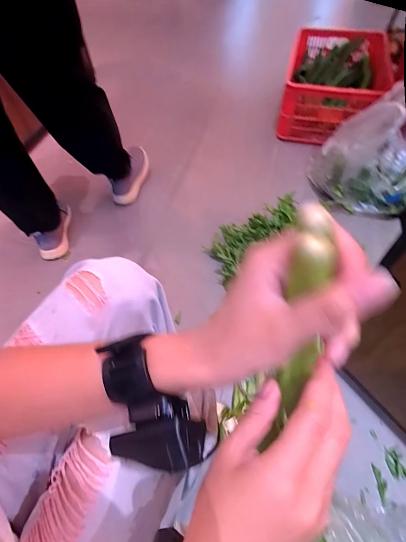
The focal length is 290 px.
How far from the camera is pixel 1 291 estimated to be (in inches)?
43.46

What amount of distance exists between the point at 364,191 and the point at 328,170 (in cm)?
15.7

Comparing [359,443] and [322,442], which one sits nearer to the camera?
[322,442]

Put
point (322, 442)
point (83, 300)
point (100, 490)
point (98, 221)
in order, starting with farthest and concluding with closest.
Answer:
point (98, 221) → point (83, 300) → point (100, 490) → point (322, 442)

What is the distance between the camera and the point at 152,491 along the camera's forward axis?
0.277 meters

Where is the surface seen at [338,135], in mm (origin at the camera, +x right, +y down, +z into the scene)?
(447, -448, 971)

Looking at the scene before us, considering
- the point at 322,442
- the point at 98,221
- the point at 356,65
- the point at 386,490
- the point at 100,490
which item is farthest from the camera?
the point at 356,65

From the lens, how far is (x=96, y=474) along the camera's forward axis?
10.64 inches

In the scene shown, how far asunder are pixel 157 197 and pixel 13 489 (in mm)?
976

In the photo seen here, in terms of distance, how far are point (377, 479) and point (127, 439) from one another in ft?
2.190

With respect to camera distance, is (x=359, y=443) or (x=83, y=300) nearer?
(x=83, y=300)

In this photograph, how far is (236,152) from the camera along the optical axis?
131.9 centimetres

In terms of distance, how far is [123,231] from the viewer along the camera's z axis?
1.164 m

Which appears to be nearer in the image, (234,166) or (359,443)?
(359,443)

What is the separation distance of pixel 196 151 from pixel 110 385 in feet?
4.260

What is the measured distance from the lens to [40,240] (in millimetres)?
916

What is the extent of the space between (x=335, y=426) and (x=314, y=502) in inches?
1.66

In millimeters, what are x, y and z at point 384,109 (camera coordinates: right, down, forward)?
(491, -435, 792)

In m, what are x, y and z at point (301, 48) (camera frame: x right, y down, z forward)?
(0.469, -1.051, 1.391)

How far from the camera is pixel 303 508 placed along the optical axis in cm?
16.0

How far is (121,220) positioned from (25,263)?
384 mm

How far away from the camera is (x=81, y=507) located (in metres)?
0.265

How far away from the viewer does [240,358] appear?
0.174 m
